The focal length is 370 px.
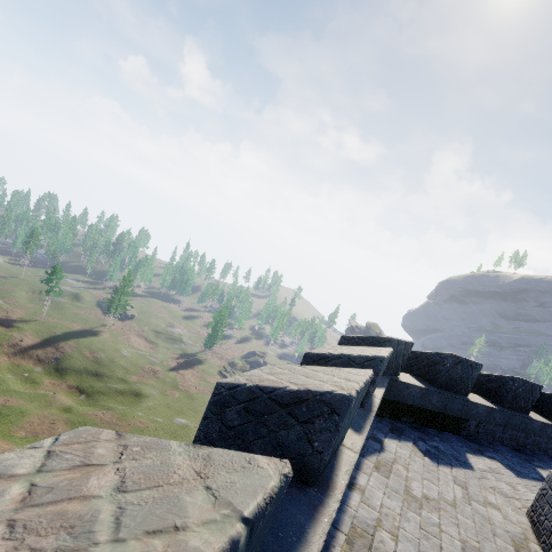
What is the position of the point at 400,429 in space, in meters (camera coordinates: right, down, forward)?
(3.04, 3.80, 8.59)

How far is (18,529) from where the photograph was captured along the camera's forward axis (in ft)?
3.42

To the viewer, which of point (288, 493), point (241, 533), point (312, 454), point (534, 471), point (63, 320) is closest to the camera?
point (241, 533)

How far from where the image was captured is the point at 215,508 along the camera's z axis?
1.17m

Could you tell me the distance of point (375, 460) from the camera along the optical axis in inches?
251

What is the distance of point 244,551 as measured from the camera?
124cm

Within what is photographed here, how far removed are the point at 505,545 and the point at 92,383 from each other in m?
67.8

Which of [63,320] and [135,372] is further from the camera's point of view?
[63,320]

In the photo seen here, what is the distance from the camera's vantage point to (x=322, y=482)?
10.4 ft

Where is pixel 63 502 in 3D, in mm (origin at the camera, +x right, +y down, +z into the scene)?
(-745, 801, 1204)

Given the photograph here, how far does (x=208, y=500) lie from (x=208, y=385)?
77124 mm

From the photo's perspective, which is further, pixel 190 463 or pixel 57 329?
pixel 57 329

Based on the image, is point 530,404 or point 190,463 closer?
point 190,463

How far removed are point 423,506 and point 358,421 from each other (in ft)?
6.64

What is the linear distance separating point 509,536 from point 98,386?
66238 millimetres

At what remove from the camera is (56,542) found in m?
0.98

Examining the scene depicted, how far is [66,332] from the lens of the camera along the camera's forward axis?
72532 mm

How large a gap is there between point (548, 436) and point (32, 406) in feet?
181

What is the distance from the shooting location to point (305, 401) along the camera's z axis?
3.09m

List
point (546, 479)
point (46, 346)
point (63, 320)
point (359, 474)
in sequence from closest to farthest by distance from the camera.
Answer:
1. point (359, 474)
2. point (546, 479)
3. point (46, 346)
4. point (63, 320)

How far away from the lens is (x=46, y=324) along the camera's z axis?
72243 millimetres

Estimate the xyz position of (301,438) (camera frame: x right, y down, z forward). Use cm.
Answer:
(22, 144, 307)

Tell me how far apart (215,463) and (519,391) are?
1250cm
